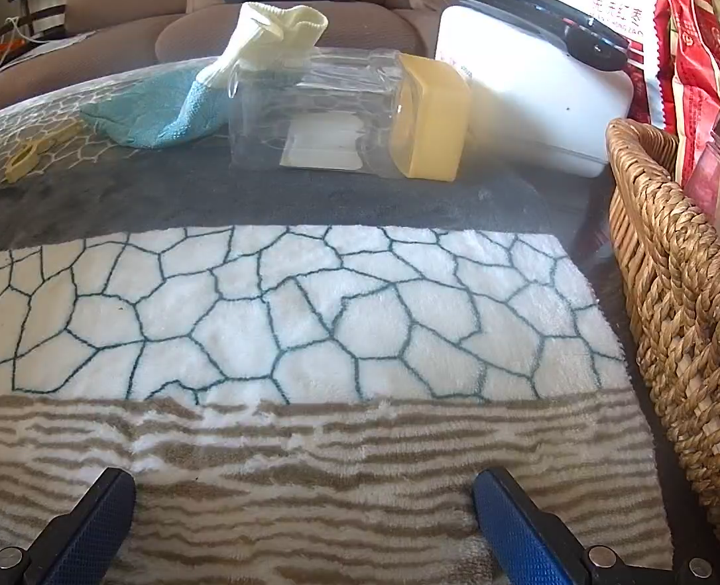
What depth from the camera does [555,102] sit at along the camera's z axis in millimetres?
227

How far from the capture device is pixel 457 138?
20.2 centimetres

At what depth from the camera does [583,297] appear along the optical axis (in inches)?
6.74

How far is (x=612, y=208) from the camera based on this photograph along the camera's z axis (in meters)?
0.172

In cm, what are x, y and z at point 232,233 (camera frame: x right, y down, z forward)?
(-5.7, -2.8, 17.8)

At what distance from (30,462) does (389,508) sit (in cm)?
11.6

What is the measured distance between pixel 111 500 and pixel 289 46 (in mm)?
242

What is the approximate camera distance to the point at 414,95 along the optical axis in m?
0.193

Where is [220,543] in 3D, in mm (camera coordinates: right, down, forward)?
(-35, 65, 87)

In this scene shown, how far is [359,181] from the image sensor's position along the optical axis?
0.219m

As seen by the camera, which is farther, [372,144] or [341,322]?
[372,144]

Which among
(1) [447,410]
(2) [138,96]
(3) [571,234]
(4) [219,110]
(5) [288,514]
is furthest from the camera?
(2) [138,96]

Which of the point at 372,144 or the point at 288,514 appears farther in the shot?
the point at 372,144

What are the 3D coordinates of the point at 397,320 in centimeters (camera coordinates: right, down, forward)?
(1.4, 1.0, 14.9)

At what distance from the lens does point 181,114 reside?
0.726 ft

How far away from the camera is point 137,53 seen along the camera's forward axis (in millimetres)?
767

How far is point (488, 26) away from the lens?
9.07 inches

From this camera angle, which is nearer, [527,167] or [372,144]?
[372,144]

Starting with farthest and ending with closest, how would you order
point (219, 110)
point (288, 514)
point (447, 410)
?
point (219, 110)
point (447, 410)
point (288, 514)

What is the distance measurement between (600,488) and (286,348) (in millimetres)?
118

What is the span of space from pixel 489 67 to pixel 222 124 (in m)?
0.182

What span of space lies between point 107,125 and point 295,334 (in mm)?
246

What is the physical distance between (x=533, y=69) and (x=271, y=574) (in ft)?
0.927
